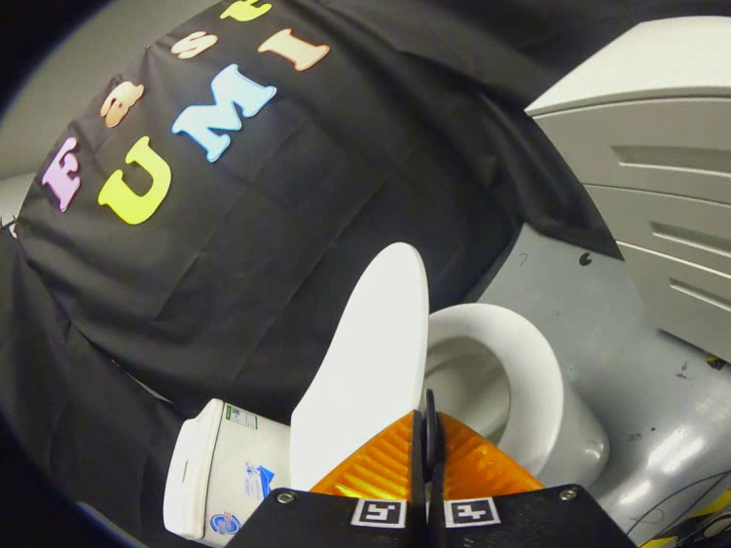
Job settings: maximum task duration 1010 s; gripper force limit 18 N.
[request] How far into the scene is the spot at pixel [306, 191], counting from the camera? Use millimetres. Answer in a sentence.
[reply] By my estimate, the spot at pixel [306, 191] is 1010 mm from the camera.
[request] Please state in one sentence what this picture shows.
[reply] The picture shows a white toilet with its lid raised beside a set of drawers, in front of black fabric decorated with colourful letters, with a gripper in the foreground.
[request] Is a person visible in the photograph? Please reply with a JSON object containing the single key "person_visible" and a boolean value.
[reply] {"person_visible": false}
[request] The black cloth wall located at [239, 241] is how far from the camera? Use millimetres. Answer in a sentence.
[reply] The black cloth wall located at [239, 241] appears at a camera distance of 1012 mm.
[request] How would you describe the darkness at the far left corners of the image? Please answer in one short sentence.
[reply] The left corners are darkened by a curved black vignette.
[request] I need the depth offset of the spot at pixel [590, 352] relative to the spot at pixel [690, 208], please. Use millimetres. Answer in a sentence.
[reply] The spot at pixel [590, 352] is farther from the camera than the spot at pixel [690, 208] by 405 mm.
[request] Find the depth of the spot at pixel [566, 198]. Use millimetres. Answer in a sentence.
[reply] The photo places the spot at pixel [566, 198] at a depth of 854 mm.
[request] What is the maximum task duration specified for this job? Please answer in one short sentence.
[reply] The maximum task duration is 1010 s.
